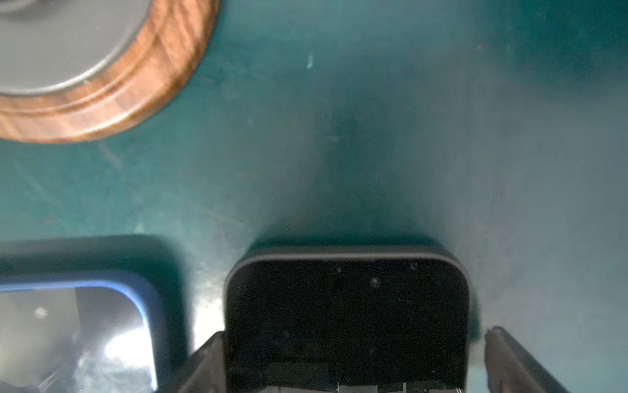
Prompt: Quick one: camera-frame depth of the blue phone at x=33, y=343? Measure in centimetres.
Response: 10.0 cm

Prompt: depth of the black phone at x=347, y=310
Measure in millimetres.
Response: 90 mm

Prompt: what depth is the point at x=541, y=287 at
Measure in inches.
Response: 3.7 in

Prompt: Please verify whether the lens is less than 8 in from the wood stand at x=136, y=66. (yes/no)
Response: Yes

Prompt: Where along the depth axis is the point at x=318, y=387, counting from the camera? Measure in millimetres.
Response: 95 mm

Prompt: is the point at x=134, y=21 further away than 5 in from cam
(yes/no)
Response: No

